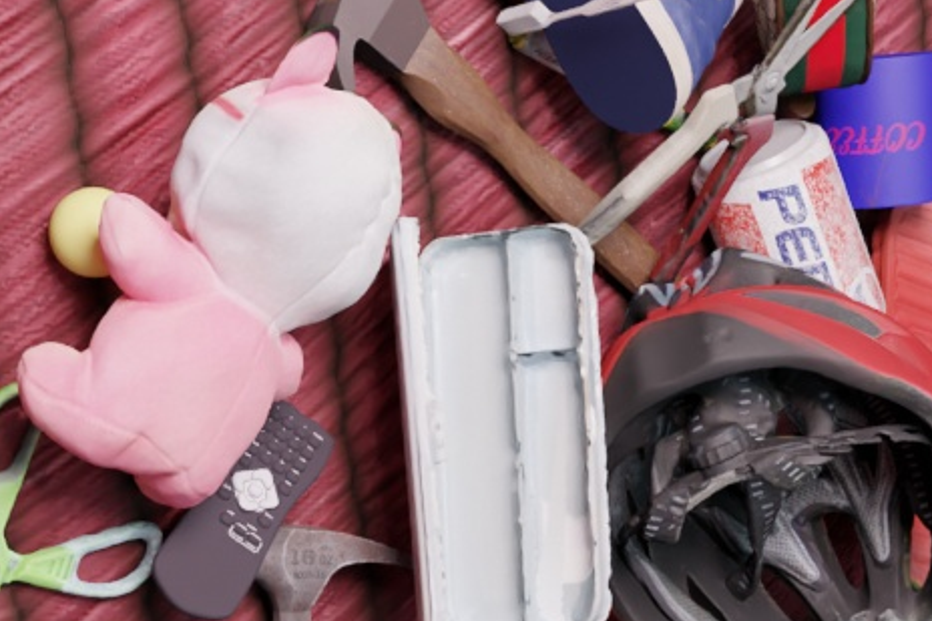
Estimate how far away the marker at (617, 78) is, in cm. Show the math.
Edges: (503, 20), (679, 123)
True size across the line of sight: about 11.1 cm
Apparent size = sqrt((679 - 503)^2 + (123 - 20)^2) = 204 px
Focal length: about 1840 px
Depth = focal length * true size / apparent size = 1840 * 11.1 / 204 = 100.1 cm
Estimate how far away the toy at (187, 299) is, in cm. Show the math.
Edges: (333, 36), (52, 440)
True size across the line of sight: about 21.9 cm
Apparent size = sqrt((333 - 52)^2 + (440 - 36)^2) = 492 px
Depth = focal length * true size / apparent size = 1840 * 21.9 / 492 = 81.9 cm
